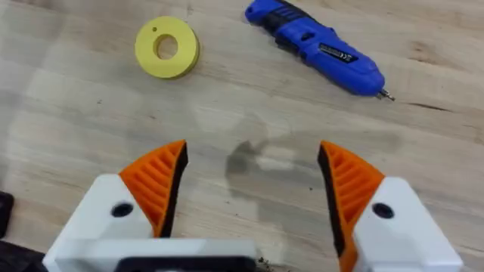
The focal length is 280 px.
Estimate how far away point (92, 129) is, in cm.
41.9
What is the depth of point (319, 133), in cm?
39.5
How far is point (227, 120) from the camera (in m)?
0.405
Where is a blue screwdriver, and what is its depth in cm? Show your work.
Pixel: (310, 40)
Edges: (312, 67), (335, 32)
Size in the image = √((335 − 312)² + (67 − 32)²) = 42 px
True size ≈ 5.3 cm
Depth = focal length × true size / size in the image = 280 × 5.3 / 42 = 35.3 cm
